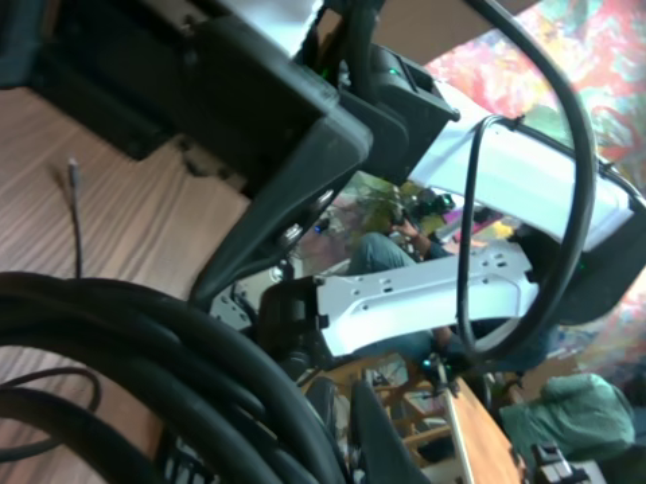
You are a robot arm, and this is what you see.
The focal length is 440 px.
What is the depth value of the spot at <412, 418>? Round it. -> 248 cm
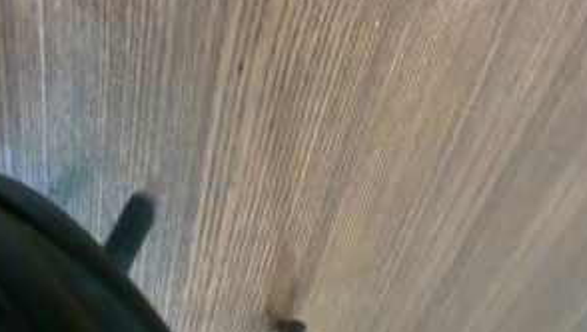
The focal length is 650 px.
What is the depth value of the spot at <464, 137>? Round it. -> 26 cm
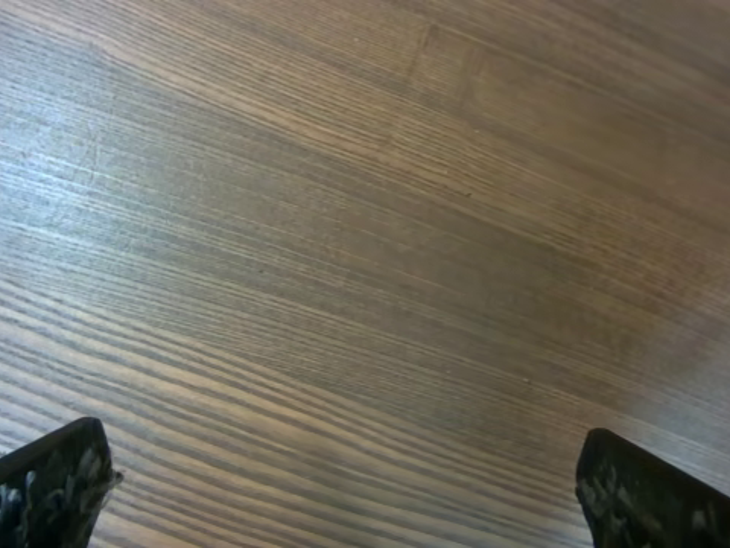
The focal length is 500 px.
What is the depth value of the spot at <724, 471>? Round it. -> 31 cm
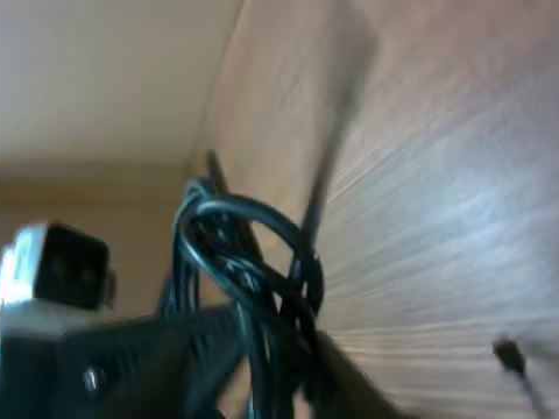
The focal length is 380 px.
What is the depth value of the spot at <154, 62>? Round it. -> 68 cm
